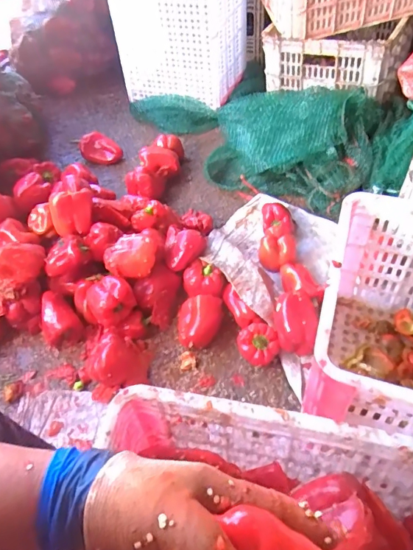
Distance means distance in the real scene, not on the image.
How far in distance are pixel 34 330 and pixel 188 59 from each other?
36.04 inches

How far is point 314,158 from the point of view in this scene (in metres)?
1.083

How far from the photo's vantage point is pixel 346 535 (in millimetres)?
521

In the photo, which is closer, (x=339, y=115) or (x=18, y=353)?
(x=18, y=353)

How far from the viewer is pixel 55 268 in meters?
0.877

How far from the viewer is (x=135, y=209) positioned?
0.991 m

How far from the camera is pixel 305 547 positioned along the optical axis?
0.278 m

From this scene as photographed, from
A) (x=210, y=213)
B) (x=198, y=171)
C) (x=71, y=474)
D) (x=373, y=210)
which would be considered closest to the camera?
(x=71, y=474)

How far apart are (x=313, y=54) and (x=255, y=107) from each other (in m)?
0.236

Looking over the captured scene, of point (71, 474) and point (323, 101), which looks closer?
point (71, 474)

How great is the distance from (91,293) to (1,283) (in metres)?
0.196

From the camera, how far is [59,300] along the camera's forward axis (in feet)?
3.010

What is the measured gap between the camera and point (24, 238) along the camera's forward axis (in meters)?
0.926

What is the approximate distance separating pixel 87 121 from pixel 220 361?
40.32 inches

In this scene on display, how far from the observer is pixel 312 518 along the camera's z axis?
0.305 metres

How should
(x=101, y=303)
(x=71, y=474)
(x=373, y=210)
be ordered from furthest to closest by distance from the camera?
(x=101, y=303) → (x=373, y=210) → (x=71, y=474)

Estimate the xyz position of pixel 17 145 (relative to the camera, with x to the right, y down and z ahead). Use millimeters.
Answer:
(-559, -384, 1232)

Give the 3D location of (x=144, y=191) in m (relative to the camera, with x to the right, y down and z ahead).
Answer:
(-0.163, -0.220, 1.115)

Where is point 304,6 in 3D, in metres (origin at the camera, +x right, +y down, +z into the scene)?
(0.260, -0.715, 1.089)

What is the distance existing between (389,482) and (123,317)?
0.535 meters

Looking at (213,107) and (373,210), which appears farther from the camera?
(213,107)

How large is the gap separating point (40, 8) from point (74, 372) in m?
1.285

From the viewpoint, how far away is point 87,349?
91.6 cm
